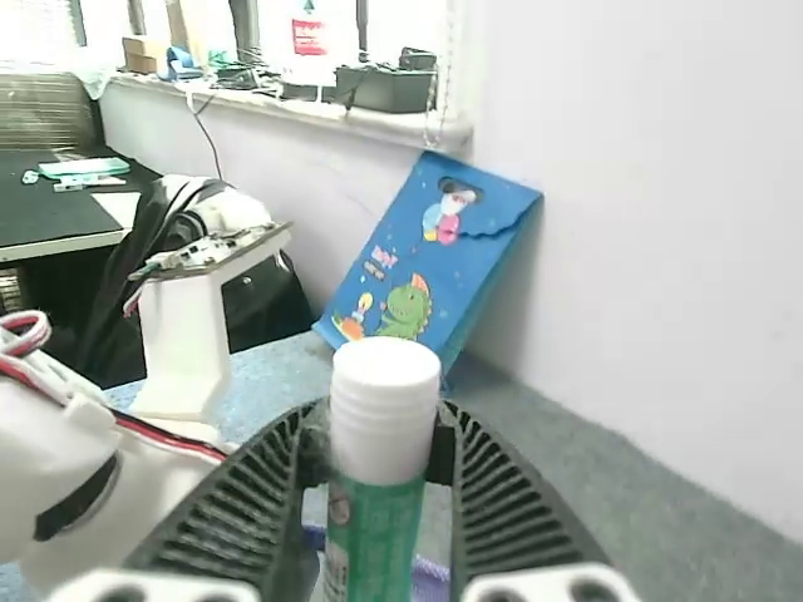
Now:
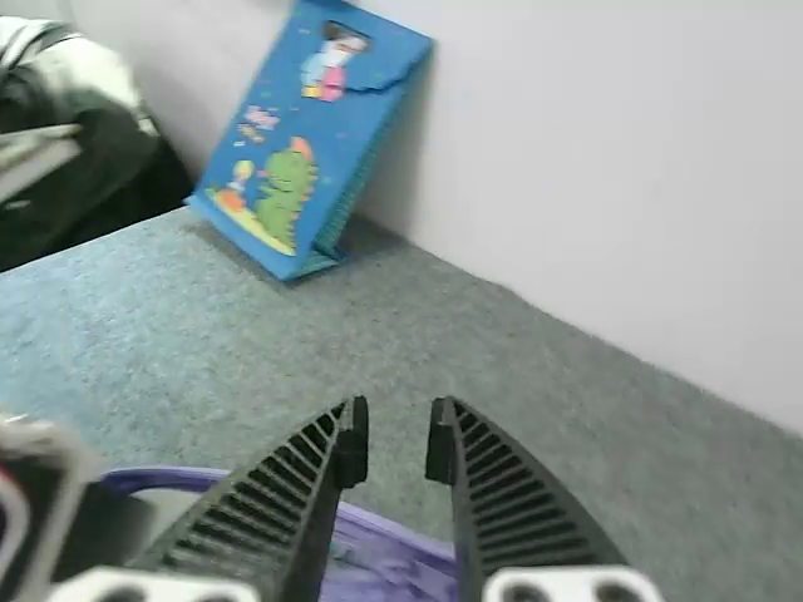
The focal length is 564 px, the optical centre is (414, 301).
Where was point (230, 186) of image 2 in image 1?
[353, 315]
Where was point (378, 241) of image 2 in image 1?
[488, 377]
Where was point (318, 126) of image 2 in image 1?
[436, 265]
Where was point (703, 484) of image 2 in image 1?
out of view
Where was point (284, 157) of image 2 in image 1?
[403, 291]
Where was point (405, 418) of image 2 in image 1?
hidden
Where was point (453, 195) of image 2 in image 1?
[562, 332]
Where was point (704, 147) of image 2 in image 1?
out of view
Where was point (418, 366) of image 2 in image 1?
hidden
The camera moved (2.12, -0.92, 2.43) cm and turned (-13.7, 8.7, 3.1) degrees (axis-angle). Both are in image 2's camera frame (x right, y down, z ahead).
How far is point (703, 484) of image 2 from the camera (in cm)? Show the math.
In image 1: out of view, so can't triangulate
Estimated depth ≈ 40.9 cm
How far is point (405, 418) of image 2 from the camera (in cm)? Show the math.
In image 1: hidden, so can't triangulate
Estimated depth ≈ 44.2 cm
